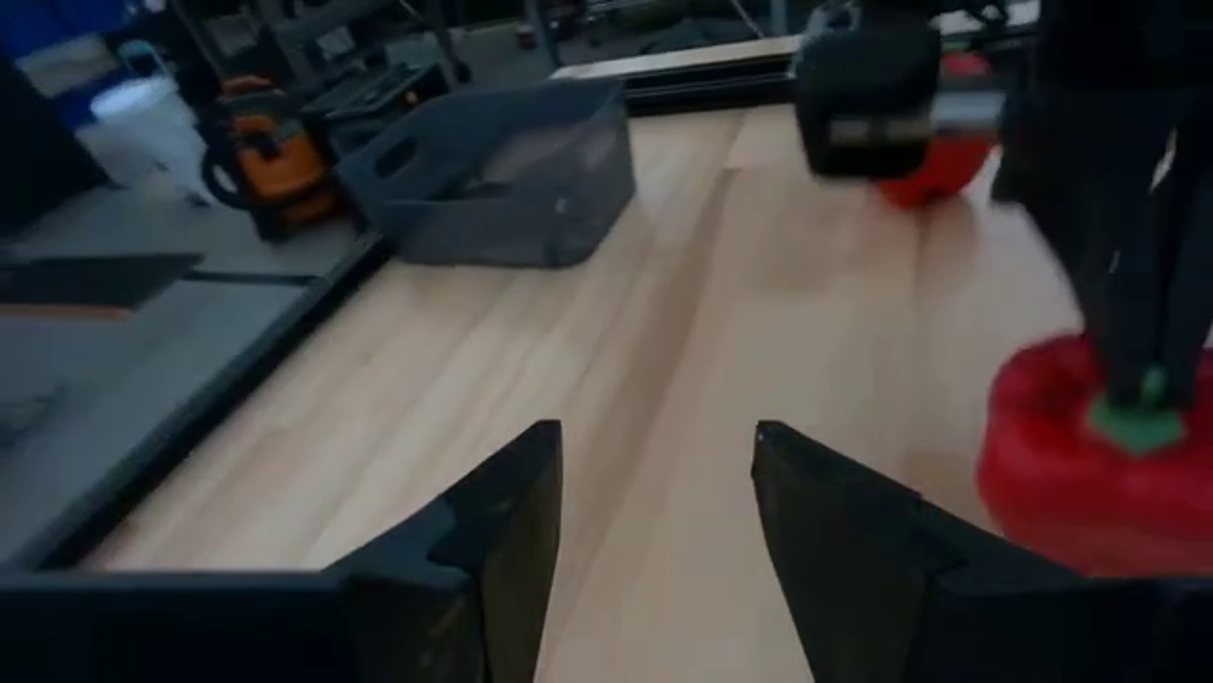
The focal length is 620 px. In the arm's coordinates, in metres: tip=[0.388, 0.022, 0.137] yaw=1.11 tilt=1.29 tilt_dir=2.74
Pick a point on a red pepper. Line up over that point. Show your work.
Red pepper: pixel (1102, 505)
Going straight down, the gripper lands: below the image
Gap right in the image ≈ 0.100 m
Gap up in the image ≈ 0.022 m
Image right, in the arm's axes = (cos(yaw), sin(yaw)) = (cos(1.11), sin(1.11)) = (0.445, 0.896)
Image up, in the arm's axes = (-sin(yaw), cos(yaw)) = (-0.896, 0.445)
Move = gap right × image right + gap up × image up = 0.100 × (0.445, 0.896) + 0.022 × (-0.896, 0.445) = (0.025, 0.099) m
Target = tip + move = (0.388, 0.022) + (0.025, 0.099) = (0.413, 0.121) m
Distance to move = √(0.025² + 0.099²) = 0.102 m
Lined up already (within 0.02 m)? 0.102 ≥ 0.02, so no
